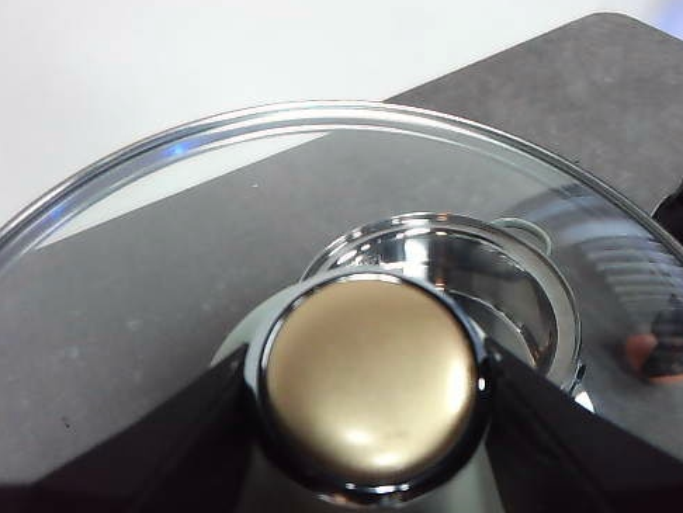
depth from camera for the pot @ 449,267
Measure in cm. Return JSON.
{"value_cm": 55.4}
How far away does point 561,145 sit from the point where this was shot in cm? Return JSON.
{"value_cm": 87.7}
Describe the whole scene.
A clear lid with a metal rim and a gold-topped knob fills much of the view, seen from above. Through it, a shiny metal pot can be seen on a dark grey surface, with a blurry orange and black object at the right. A plain white area lies beyond the grey surface.
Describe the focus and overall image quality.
Slightly soft and grainy, with glare on shiny surfaces.
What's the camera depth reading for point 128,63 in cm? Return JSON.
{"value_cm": 75.0}
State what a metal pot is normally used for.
It is normally used for cooking food or heating liquids.
